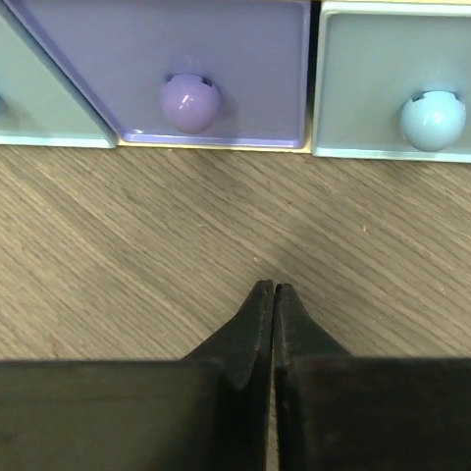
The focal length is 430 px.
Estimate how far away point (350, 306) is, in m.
0.155
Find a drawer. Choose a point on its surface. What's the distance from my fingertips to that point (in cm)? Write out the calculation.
Where the fingertips would meet: pixel (271, 292), depth ≈ 14.9 cm
Drawer: pixel (185, 68), depth ≈ 11.9 cm
Forward = object depth - fingertip depth = 11.9 - 14.9 = -3.0 cm
Right of the fingertips ≈ -2.4 cm
Down from the fingertips ≈ -6.7 cm
Distance = √(forward² + right² + down²) = √((-3.0)² + (-2.4)² + (-6.7)²) = 7.7 cm
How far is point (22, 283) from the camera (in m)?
0.161
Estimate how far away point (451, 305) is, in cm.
15.4
